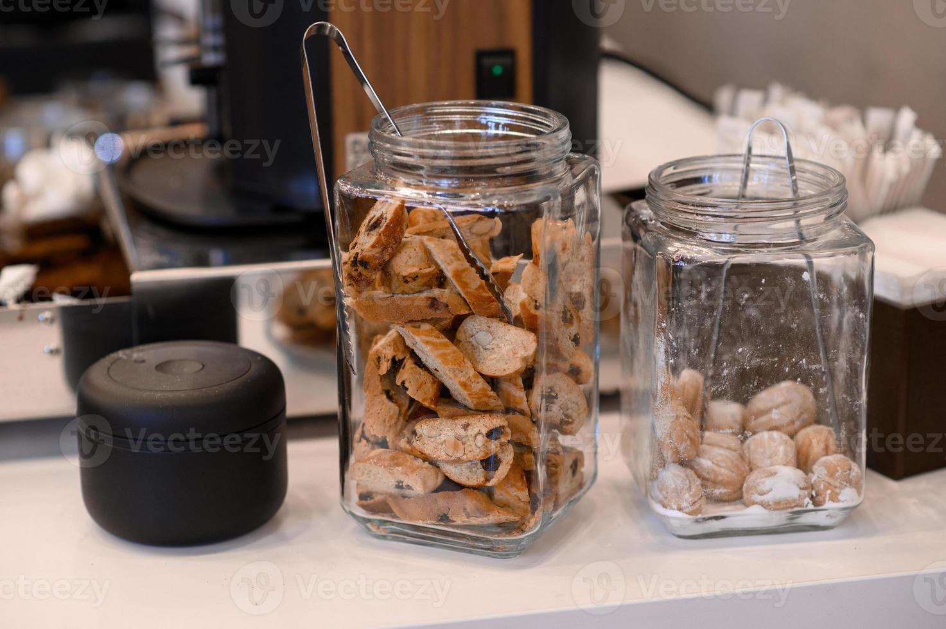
- If you stretched a string from the spot at pixel <209, 319> straight to the metal tongs at <324, 183>, how long would it be?
- It's about 16.3 cm.
- If you stretched a string from the black round container at <183, 443> straight to the black container lid at <182, 389>, how long would it be?
- It's about 3.2 cm.
- If you stretched a string from the glass jar with biscotti at <466, 325> straight to the spot at pixel <775, 447>, how long would it be?
- It's about 19.0 cm.
- If you stretched a string from the spot at pixel <890, 171> straight to the spot at pixel <118, 310>, how long would it be?
- It's about 49.8 cm.
- Depth estimate for the metal tongs at <324, 183>, please.
- It's 95.0 cm away.
